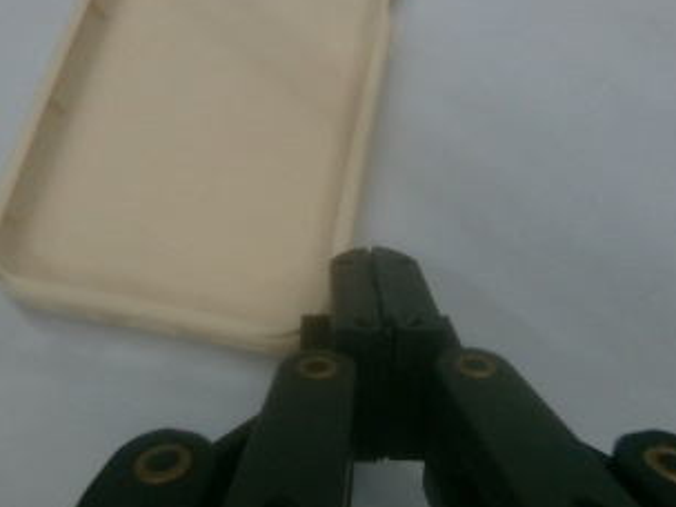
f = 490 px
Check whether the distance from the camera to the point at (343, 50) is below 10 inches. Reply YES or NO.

YES

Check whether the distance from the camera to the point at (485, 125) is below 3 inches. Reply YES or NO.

NO

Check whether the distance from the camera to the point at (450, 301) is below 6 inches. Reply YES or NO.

YES

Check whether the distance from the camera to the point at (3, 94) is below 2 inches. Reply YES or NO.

NO

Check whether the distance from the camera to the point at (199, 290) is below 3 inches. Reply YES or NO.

NO

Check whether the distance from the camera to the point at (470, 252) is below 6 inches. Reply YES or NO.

YES

